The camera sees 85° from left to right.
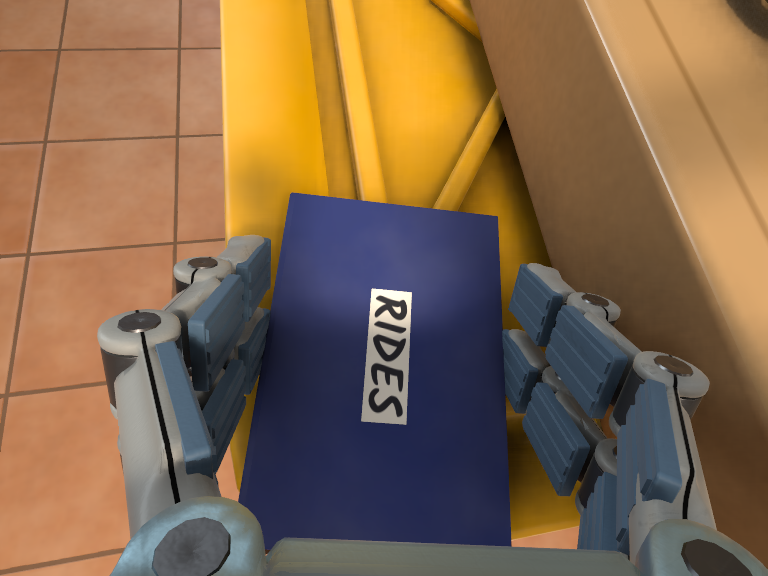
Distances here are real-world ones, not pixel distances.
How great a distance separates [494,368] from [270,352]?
8.4 centimetres

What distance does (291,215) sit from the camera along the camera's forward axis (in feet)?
0.566

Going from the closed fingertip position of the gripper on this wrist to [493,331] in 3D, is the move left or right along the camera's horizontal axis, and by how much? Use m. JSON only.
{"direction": "right", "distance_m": 0.040}

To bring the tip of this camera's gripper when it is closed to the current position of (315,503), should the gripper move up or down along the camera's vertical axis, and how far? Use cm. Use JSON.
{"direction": "down", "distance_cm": 5.7}

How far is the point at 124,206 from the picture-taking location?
98.8 cm

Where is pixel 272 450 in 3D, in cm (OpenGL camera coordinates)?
(-3.7, -5.5, -14.0)

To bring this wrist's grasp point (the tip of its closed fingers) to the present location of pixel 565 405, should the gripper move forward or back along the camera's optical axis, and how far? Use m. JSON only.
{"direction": "back", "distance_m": 0.024}

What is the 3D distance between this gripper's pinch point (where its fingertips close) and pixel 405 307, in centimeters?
1.7

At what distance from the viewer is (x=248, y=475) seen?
0.449ft

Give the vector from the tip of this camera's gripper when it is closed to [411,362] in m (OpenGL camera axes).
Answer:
(0.007, -0.015, -0.008)

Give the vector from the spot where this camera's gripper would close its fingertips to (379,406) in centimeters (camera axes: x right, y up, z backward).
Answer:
(-0.5, -2.9, -0.1)

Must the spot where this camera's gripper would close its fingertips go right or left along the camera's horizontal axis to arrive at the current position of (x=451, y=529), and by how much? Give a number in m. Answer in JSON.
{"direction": "right", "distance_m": 0.019}

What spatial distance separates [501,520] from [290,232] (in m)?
0.130

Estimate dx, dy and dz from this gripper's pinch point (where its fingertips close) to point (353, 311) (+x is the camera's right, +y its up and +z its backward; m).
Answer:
(-0.015, 0.004, -0.012)

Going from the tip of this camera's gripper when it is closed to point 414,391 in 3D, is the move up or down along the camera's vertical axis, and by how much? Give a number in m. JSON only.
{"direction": "down", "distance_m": 0.025}

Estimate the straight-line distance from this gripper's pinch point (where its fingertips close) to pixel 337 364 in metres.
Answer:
0.025

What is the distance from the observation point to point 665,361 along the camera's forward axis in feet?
0.316

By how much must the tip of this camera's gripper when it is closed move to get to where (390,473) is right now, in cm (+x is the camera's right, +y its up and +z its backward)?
(-0.1, -5.0, 0.6)

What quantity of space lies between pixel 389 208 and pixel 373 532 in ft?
0.398

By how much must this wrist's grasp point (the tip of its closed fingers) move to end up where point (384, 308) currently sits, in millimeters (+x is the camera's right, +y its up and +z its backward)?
(-3, 5, -14)
